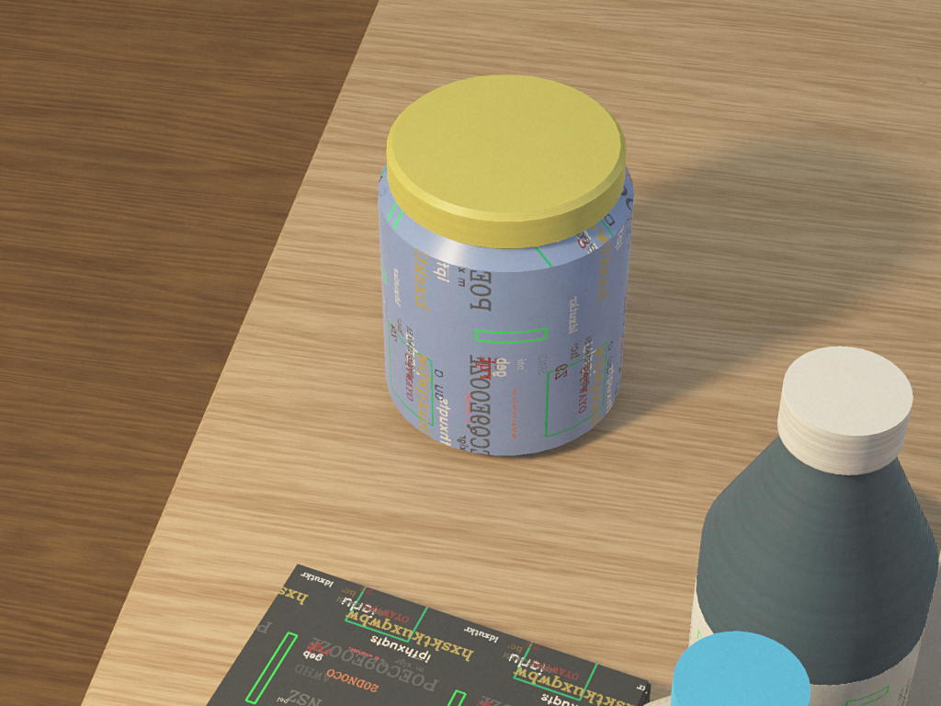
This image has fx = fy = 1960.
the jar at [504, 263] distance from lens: 24.7 inches
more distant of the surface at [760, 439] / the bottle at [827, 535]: the surface at [760, 439]
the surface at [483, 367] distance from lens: 25.9 inches
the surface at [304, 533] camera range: 26.3 inches
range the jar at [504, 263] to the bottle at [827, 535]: 7.6 inches
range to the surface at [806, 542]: 18.4 inches
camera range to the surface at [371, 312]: 29.5 inches
